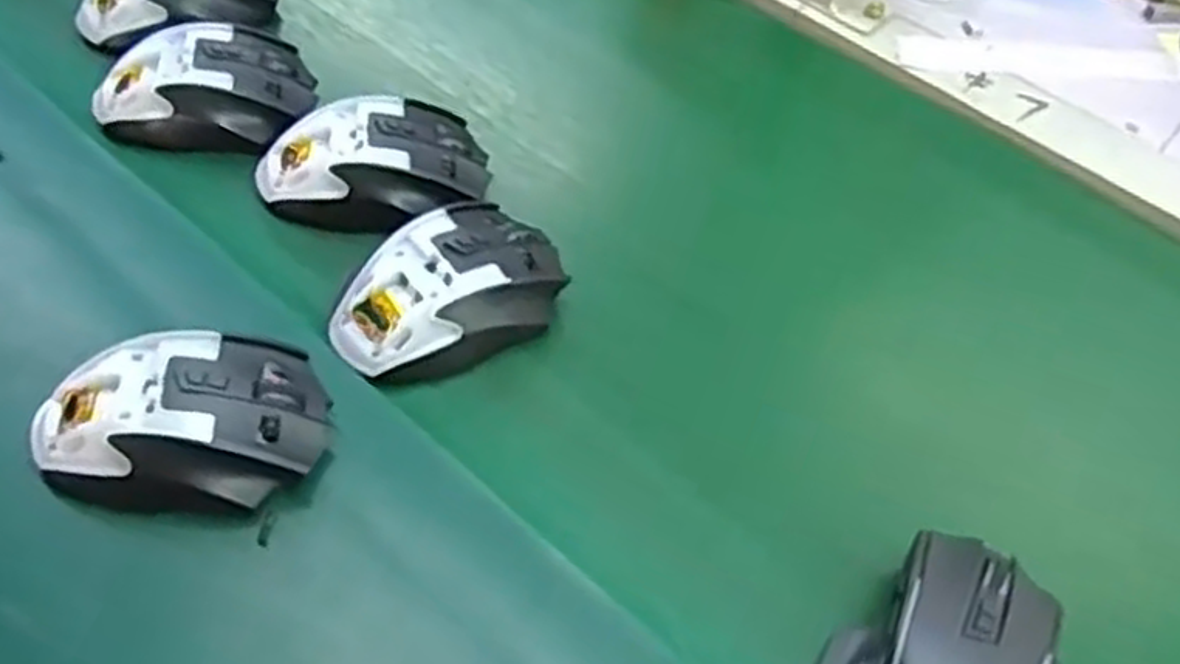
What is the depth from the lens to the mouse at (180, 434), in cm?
42.8
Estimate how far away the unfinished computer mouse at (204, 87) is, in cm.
58.4
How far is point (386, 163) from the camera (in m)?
0.53
